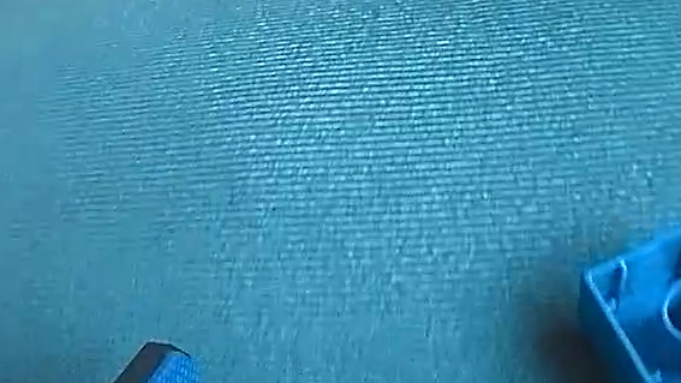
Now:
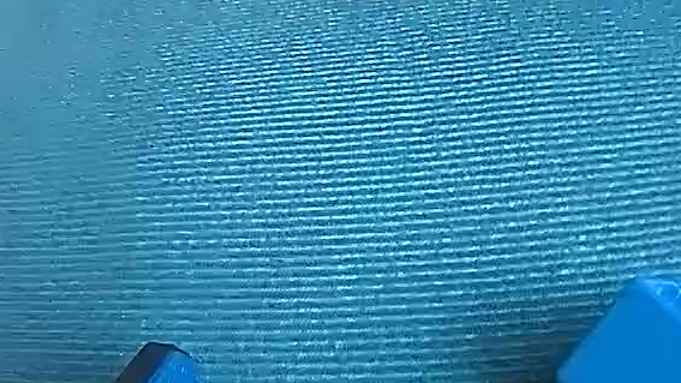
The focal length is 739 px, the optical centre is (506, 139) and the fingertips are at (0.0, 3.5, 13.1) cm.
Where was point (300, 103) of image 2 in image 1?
[327, 88]
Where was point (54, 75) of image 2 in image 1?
[85, 66]
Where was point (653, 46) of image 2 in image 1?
[667, 35]
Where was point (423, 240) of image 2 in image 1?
[448, 208]
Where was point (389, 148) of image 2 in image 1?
[417, 125]
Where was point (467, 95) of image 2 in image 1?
[489, 77]
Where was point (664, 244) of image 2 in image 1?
[671, 208]
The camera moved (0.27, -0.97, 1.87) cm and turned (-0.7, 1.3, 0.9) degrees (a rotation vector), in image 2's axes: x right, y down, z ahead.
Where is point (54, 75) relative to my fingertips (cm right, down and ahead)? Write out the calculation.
In image 1: (85, 66)
Lens distortion: too large to triangulate
Depth: about 18.2 cm
Right of the camera: about -12.9 cm
Down from the camera: about -1.8 cm
From the fingertips = (right, down, depth) - fingertips = (-12.9, -1.8, 18.2) - (0.0, 3.5, 13.1) = (-12.9, -5.3, 5.1) cm
Is that point where the fingertips would close? no
